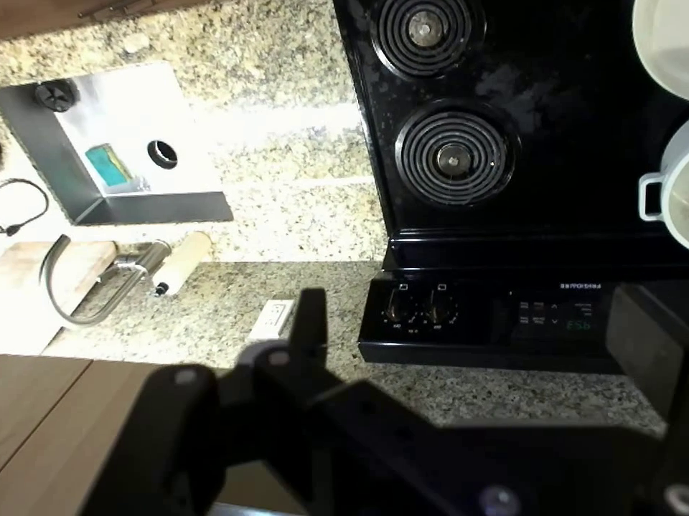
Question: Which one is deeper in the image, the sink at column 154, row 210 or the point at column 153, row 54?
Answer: the sink at column 154, row 210

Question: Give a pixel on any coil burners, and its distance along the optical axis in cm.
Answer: column 453, row 157, 95.9cm

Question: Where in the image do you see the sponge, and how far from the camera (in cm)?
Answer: column 105, row 165, 148.4cm

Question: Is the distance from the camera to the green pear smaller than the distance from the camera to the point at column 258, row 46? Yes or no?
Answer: not found

